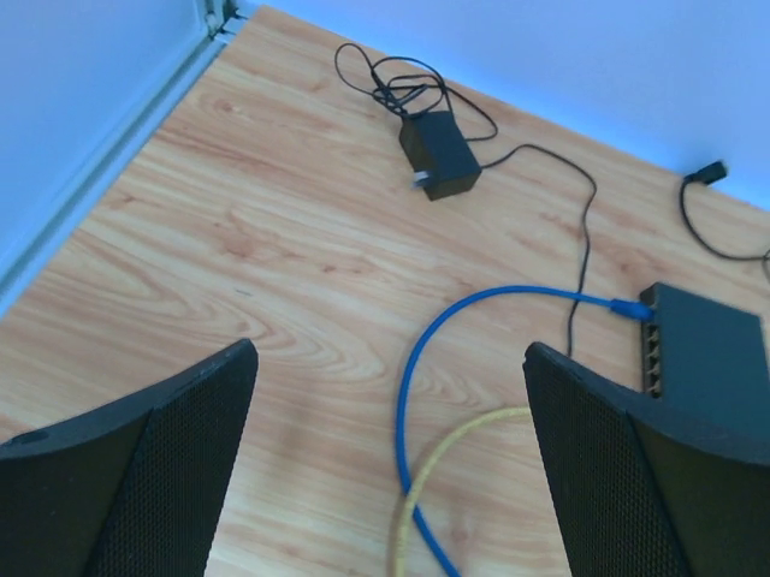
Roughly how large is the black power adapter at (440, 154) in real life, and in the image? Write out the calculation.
Real span ~ 7.5 cm
Opposite edges: (426, 113), (454, 194)
Span in the image = sqrt((454 - 426)**2 + (194 - 113)**2) = 86 px
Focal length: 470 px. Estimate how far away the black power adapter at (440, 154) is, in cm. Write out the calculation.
Depth = focal length * real span / span in the image = 470 * 7.5 / 86 = 41.0 cm
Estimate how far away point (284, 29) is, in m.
0.472
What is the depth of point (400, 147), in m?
0.432
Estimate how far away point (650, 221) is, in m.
0.460
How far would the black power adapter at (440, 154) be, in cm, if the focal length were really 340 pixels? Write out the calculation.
Depth = focal length * real span / span in the image = 340 * 7.5 / 86 = 29.7 cm
